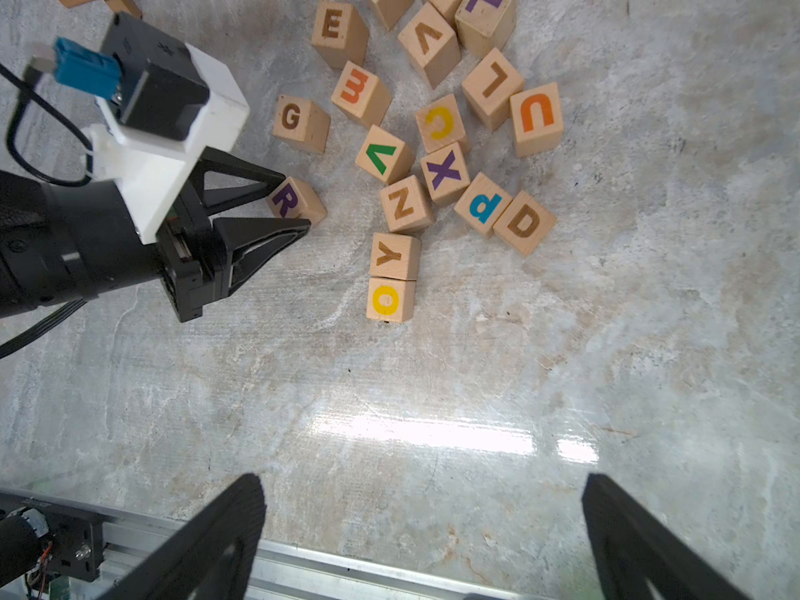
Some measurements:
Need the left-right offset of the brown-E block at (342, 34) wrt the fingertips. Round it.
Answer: Left 7 cm
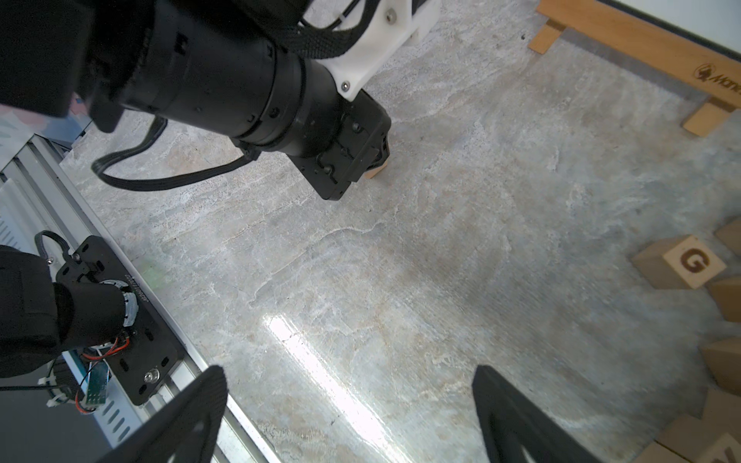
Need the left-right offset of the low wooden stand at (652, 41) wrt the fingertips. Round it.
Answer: Right 24 cm
